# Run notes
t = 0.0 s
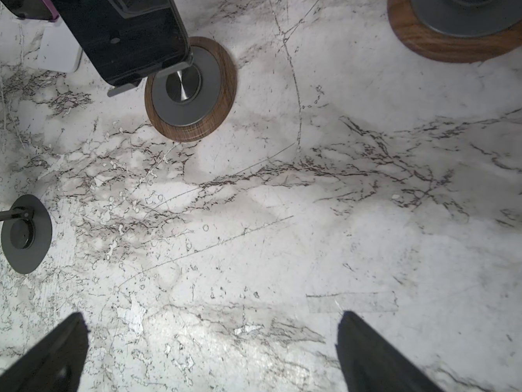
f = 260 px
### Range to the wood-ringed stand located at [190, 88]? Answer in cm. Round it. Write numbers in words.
Twenty-two centimetres.

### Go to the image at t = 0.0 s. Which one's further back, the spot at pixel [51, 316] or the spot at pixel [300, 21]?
The spot at pixel [51, 316].

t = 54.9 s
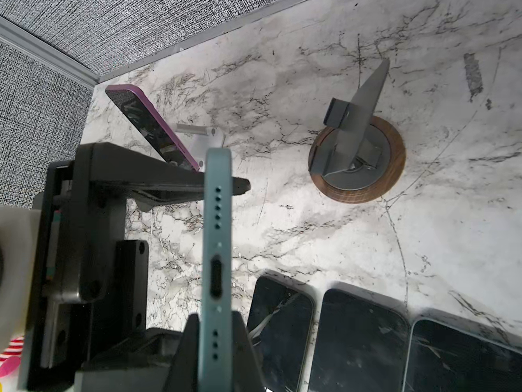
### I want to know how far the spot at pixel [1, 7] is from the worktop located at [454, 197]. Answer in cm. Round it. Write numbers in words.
Eighty-nine centimetres.

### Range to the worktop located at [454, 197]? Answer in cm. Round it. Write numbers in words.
Twenty-seven centimetres.

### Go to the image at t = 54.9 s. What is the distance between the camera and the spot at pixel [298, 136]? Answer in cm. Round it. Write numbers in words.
Thirty-five centimetres.

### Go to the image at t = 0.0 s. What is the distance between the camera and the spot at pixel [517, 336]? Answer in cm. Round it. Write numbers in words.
Nineteen centimetres.

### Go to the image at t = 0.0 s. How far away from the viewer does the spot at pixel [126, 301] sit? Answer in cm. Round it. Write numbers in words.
Twenty-four centimetres.

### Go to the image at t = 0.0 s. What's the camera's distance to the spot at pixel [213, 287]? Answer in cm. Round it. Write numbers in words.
Twenty-two centimetres.

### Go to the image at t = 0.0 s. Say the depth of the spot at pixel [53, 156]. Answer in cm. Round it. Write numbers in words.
Twenty-six centimetres.

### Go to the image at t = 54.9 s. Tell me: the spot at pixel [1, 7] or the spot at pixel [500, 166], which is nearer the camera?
The spot at pixel [500, 166].

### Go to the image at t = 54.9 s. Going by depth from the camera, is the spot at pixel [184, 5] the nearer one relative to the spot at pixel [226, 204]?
Nope.

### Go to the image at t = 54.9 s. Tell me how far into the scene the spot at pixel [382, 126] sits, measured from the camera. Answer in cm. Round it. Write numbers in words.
Thirty centimetres.

